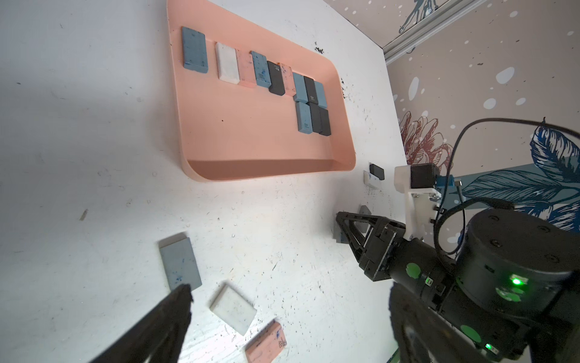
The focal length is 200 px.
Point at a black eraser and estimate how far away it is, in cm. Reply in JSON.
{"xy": [276, 87], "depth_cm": 30.0}
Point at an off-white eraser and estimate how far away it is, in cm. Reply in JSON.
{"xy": [234, 310], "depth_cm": 20.7}
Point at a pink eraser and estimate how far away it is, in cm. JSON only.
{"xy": [244, 57], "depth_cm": 27.6}
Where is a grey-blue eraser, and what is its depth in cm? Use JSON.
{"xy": [194, 38], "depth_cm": 23.4}
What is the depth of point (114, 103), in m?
0.18
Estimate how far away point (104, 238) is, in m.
0.16
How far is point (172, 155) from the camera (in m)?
0.21
